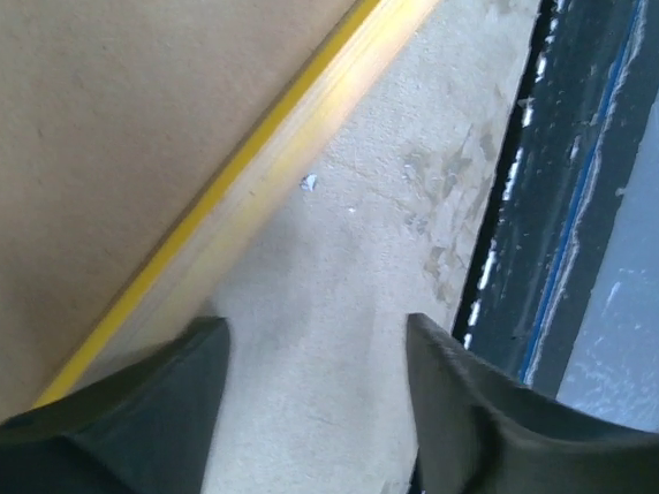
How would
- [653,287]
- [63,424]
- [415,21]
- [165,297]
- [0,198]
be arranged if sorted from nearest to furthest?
[63,424] → [0,198] → [165,297] → [415,21] → [653,287]

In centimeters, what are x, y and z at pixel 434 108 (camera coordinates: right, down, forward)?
(3.9, -5.1, 18.0)

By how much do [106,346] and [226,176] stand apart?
52mm

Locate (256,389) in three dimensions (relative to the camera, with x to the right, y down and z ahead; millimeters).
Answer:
(-25, 49, 169)

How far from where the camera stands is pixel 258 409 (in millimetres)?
172

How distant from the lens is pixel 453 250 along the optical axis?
0.697ft

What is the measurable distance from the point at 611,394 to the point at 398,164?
12.49 inches

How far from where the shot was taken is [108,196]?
0.380 feet

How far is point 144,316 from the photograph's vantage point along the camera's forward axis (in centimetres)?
13.0

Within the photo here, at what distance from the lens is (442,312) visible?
223 millimetres

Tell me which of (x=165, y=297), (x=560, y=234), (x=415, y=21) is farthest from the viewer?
(x=560, y=234)

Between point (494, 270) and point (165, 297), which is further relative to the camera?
point (494, 270)

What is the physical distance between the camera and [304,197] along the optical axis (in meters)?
0.156

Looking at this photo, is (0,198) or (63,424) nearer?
(63,424)

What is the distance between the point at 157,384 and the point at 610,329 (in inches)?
13.14

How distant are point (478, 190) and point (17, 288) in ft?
0.558

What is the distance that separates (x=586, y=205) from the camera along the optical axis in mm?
258

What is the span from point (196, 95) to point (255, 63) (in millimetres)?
18

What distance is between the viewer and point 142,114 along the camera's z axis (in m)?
0.115

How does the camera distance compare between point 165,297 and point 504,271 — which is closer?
point 165,297

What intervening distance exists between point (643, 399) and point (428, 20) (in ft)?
1.415

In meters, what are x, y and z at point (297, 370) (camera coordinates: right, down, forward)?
(-0.011, 0.044, 0.178)

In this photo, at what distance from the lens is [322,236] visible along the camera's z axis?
0.544 feet
